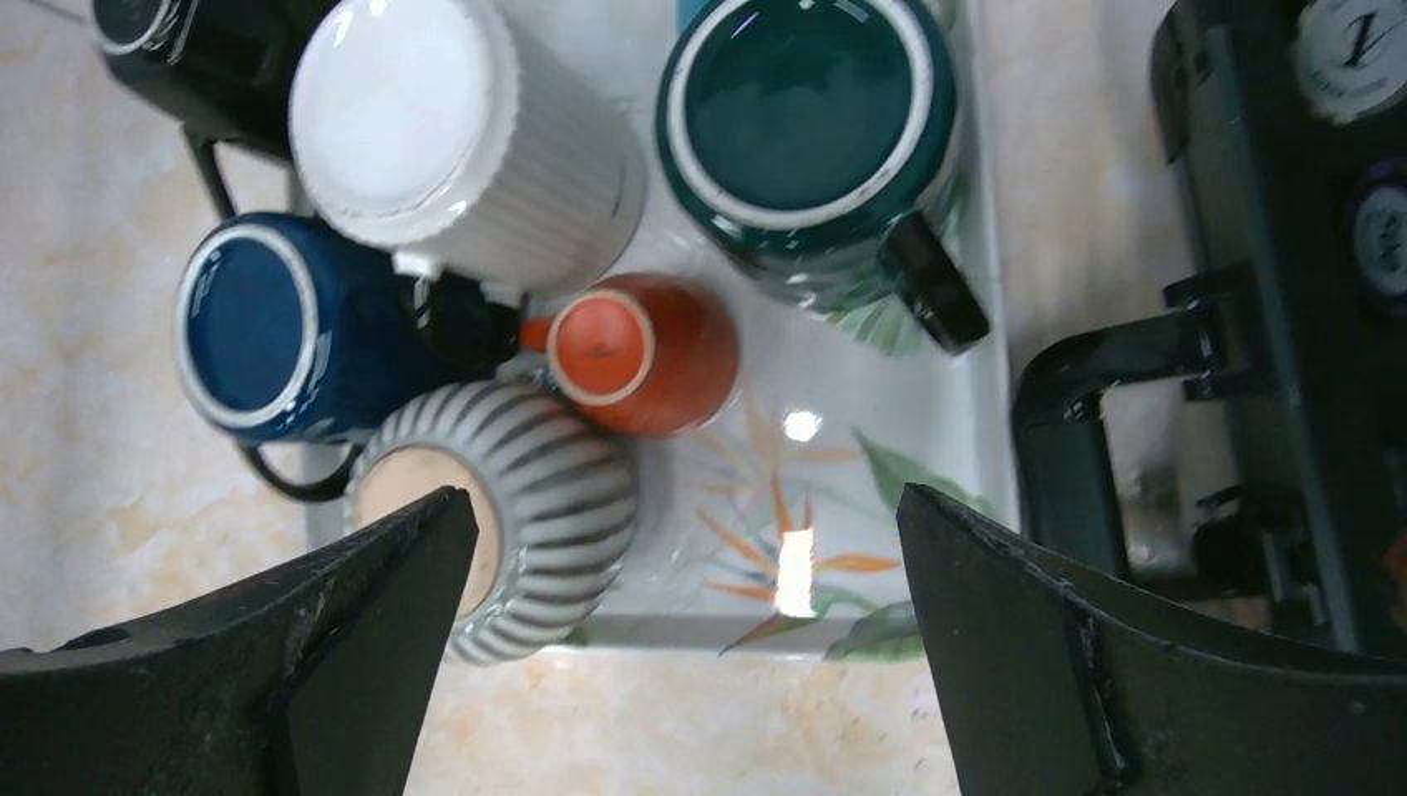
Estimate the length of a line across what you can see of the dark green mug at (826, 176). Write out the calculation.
True span: about 7.5 cm
Opposite edges: (676, 196), (955, 160)
Apparent span = sqrt((955 - 676)^2 + (196 - 160)^2) = 281 px
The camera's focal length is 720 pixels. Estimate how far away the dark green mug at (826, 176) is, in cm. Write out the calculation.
Distance = focal length * true span / apparent span = 720 * 7.5 / 281 = 19.2 cm
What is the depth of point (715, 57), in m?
0.19
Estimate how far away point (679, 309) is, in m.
0.25
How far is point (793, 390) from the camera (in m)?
0.27
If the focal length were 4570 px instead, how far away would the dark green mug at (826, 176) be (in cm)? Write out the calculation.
Distance = focal length * true span / apparent span = 4570 * 7.5 / 281 = 122.0 cm
